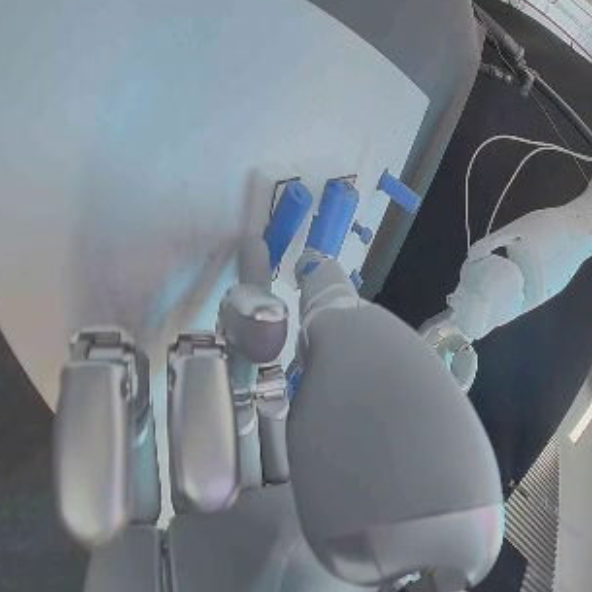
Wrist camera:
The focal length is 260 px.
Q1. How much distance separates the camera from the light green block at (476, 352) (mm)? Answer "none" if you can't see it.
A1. none

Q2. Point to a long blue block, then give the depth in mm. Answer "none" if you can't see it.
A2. (332, 210), 150 millimeters

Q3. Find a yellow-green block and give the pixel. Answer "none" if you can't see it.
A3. none

